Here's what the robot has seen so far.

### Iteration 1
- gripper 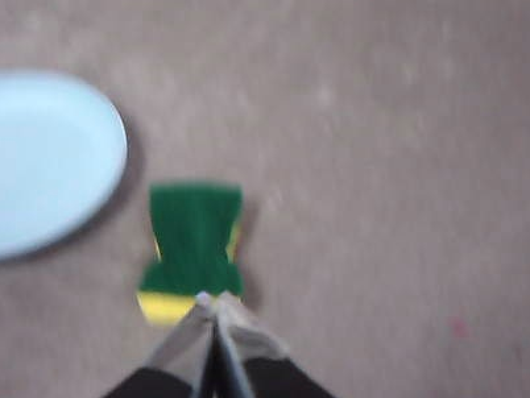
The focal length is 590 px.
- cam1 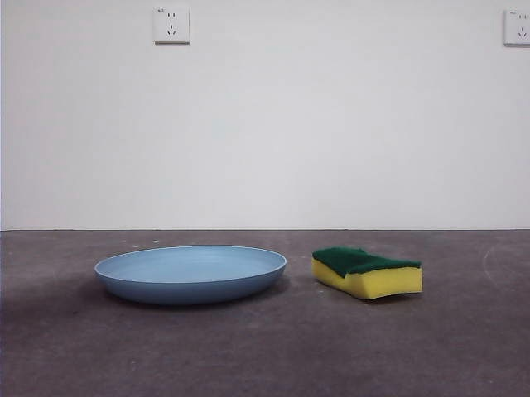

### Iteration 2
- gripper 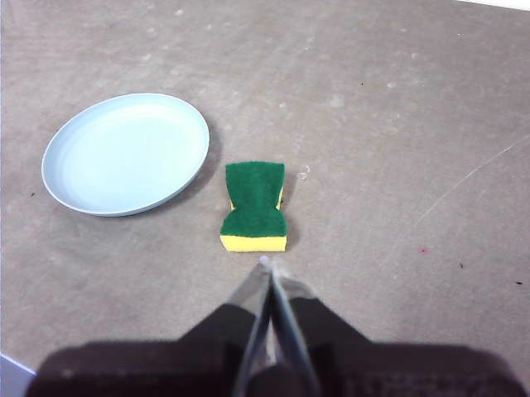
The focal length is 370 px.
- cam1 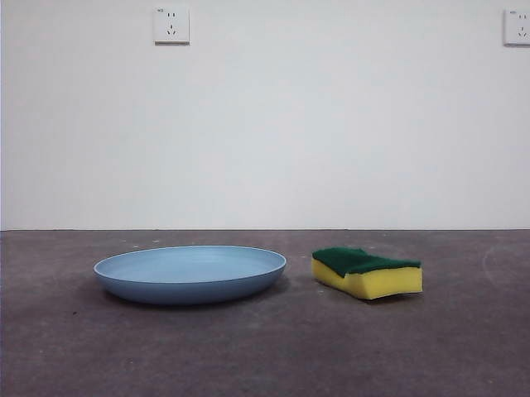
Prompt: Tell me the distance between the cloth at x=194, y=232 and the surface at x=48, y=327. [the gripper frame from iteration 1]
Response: 11.7 cm

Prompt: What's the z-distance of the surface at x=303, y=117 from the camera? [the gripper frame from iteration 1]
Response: 52.4 cm

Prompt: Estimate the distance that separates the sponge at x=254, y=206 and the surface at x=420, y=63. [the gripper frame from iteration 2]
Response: 37.2 cm

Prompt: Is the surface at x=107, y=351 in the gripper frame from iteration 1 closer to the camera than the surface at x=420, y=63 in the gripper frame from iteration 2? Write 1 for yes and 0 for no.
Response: 1

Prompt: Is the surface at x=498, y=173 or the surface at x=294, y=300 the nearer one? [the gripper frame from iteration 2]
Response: the surface at x=294, y=300

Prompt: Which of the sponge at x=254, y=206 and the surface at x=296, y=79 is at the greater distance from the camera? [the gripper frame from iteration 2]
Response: the surface at x=296, y=79

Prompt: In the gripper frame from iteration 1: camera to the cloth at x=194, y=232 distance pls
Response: 40.1 cm

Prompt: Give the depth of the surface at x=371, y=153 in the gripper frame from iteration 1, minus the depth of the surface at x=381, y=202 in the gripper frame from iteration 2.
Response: 7.5 cm

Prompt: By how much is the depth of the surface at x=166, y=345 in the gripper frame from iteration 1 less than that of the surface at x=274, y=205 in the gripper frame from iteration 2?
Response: 29.3 cm

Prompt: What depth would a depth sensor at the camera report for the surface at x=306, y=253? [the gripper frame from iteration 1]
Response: 43.6 cm

